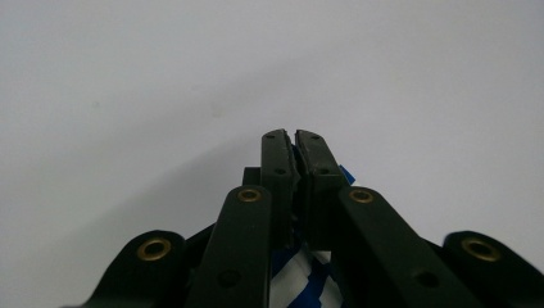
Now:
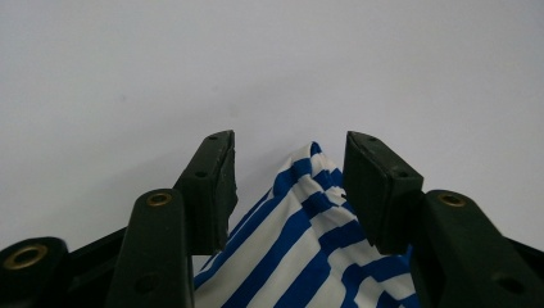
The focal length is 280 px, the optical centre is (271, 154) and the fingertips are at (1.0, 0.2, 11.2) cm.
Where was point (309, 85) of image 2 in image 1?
[297, 77]
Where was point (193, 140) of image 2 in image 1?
[175, 143]
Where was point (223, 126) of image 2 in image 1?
[206, 127]
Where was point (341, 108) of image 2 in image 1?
[331, 101]
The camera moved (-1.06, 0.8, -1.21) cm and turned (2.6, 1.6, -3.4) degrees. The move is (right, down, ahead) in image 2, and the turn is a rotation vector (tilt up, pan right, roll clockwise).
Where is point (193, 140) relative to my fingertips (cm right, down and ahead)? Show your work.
In image 1: (175, 143)
Lens distortion: small
With the camera's turn undone = (175, 143) rotated by (-2.6, -1.6, 3.4) degrees = (167, 150)
Disparity in x = 167 − 193 = -26 px
Pixels from centre = 167 − 271 = -104 px
Depth = (focal length × move right − pixels from centre × move ahead) / disparity = (280 × (-1.06) − (-104) × (-1.21)) / (-26) = (-296.8 − 125.84) / (-26) = -422.64 / (-26) = 16.3 cm
Right of the camera = (x − centre x) × depth / focal length = (193 − 271) × 16.3 / 280 = -4.5 cm
Down from the camera = (y − centre y) × depth / focal length = (140 − 154) × 16.3 / 280 = -0.8 cm
From the fingertips = (right, down, depth) − fingertips = (-4.5, -0.8, 16.3) − (1.0, 0.2, 11.2) = (-5.5, -1.0, 5.1) cm
Between the fingers? no
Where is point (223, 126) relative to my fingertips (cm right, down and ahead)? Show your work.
In image 1: (206, 127)
Lens distortion: small
With the camera's turn undone = (206, 127) rotated by (-2.6, -1.6, 3.4) degrees = (199, 136)
Disparity in x = 199 − 223 = -24 px
Pixels from centre = 199 − 271 = -72 px
Depth = (focal length × move right − pixels from centre × move ahead) / disparity = (280 × (-1.06) − (-72) × (-1.21)) / (-24) = (-296.8 − 87.12) / (-24) = -383.92 / (-24) = 16.0 cm
Right of the camera = (x − centre x) × depth / focal length = (223 − 271) × 16.0 / 280 = -2.7 cm
Down from the camera = (y − centre y) × depth / focal length = (126 − 154) × 16.0 / 280 = -1.6 cm
From the fingertips = (right, down, depth) − fingertips = (-2.7, -1.6, 16.0) − (1.0, 0.2, 11.2) = (-3.7, -1.8, 4.8) cm
Between the fingers? no
